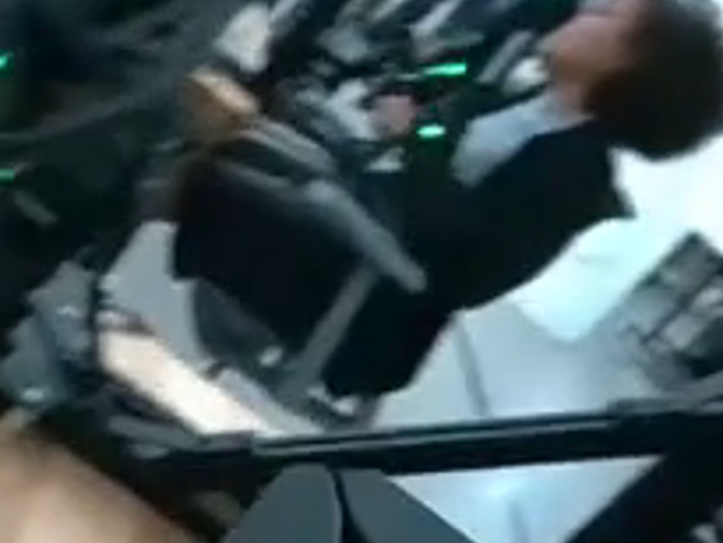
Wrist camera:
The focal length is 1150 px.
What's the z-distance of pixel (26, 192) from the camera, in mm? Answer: 572 mm
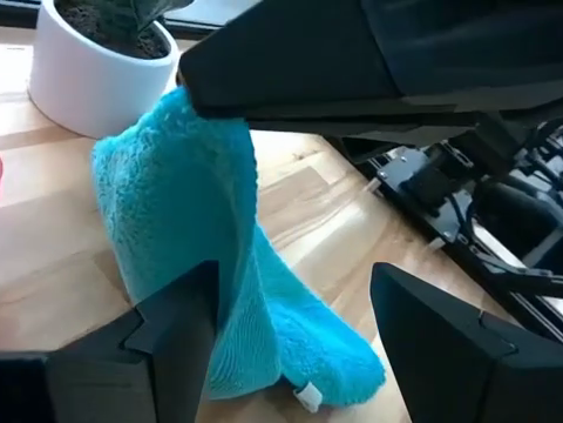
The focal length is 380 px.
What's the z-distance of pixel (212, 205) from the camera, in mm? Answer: 101 mm
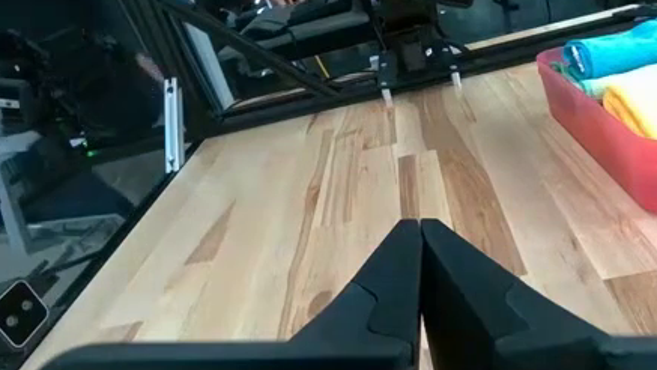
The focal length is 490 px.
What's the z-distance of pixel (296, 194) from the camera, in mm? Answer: 548 mm
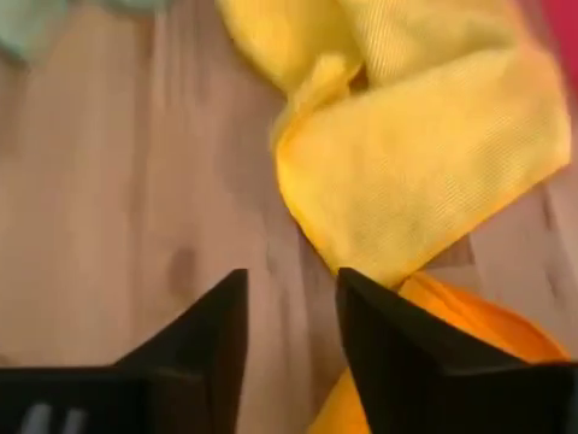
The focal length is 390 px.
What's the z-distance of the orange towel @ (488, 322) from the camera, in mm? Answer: 174 mm
